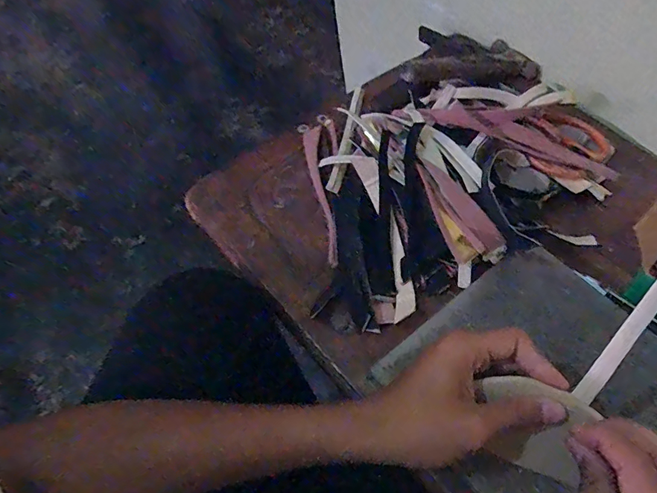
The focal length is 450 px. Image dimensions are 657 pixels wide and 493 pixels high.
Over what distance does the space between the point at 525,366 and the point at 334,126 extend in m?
0.38

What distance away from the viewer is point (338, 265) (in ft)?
1.48

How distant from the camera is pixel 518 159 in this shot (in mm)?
471

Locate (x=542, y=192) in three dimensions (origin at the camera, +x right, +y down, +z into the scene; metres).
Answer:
(0.226, -0.056, 0.447)

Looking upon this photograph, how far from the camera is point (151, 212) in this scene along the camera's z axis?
1.400 ft

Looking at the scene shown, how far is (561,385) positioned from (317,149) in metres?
0.38

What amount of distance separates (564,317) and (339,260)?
0.22 metres

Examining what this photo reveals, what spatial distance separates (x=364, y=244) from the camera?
44.9 centimetres

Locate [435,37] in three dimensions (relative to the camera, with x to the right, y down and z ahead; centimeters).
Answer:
(15.6, -29.0, 64.9)

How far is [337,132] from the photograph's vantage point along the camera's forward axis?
0.56m

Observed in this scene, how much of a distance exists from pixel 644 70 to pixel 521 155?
193 millimetres

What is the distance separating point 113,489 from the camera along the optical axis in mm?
293

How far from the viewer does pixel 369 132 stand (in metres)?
0.49

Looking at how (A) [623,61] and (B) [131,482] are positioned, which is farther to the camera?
(A) [623,61]

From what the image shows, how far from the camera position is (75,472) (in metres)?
0.29

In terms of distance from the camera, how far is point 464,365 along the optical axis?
0.868ft

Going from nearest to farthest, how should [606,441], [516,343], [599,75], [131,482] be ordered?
[606,441] < [516,343] < [131,482] < [599,75]

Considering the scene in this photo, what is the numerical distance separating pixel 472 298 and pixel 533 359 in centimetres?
13.7

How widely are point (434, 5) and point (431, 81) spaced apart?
154mm

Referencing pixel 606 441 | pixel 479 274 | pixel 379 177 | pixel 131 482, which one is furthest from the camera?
pixel 379 177

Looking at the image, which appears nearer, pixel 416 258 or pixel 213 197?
pixel 416 258

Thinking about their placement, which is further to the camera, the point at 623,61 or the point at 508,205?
the point at 623,61

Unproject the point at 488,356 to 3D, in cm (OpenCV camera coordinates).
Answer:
(10.3, 7.0, 26.5)
